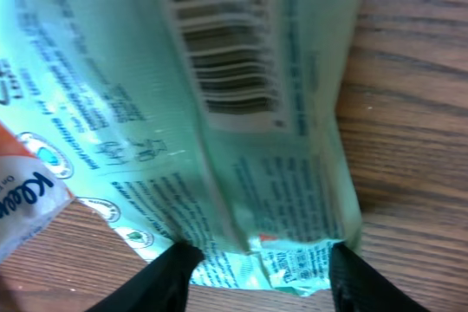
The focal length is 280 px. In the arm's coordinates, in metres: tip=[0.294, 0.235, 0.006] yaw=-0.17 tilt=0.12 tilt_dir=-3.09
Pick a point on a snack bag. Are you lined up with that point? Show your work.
Snack bag: pixel (28, 195)
Spot straight below the gripper: (261, 258)
Offset right in the picture: about -0.080 m
Offset up in the picture: about 0.018 m
Picture right, in the arm's axes = (cos(yaw), sin(yaw)) = (cos(-0.17), sin(-0.17)) = (0.986, -0.169)
Picture up, in the arm's axes = (-sin(yaw), cos(yaw)) = (0.169, 0.986)
Move = offset right * picture right + offset up * picture up = -0.080 * (0.986, -0.169) + 0.018 * (0.169, 0.986) = (-0.076, 0.031) m
New position = tip + move = (0.294, 0.235) + (-0.076, 0.031) = (0.218, 0.266) m
Length of the move = sqrt((-0.076)^2 + 0.031^2) = 0.082 m
Lined up (within 0.02 m)? 0.082 >= 0.02, so no
